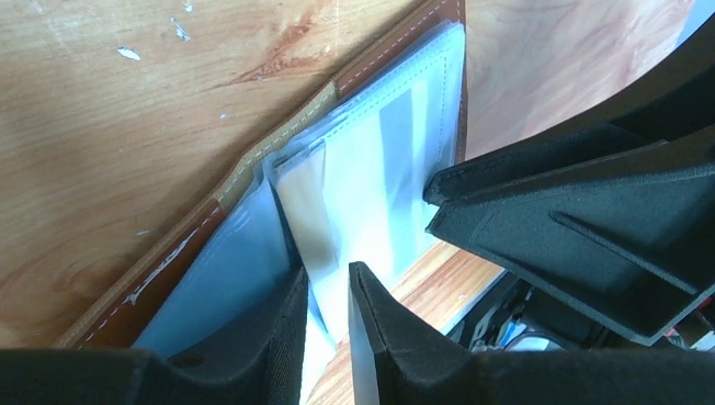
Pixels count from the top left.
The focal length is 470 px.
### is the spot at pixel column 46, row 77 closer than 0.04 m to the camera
No.

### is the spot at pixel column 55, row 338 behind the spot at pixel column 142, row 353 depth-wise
Yes.

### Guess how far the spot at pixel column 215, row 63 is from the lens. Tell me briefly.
0.097 m or so.

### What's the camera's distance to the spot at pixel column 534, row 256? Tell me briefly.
The spot at pixel column 534, row 256 sits about 0.159 m away.

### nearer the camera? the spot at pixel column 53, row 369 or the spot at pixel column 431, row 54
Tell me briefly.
Going with the spot at pixel column 53, row 369.

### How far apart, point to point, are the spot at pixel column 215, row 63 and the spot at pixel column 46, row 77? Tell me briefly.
Roughly 0.032 m.

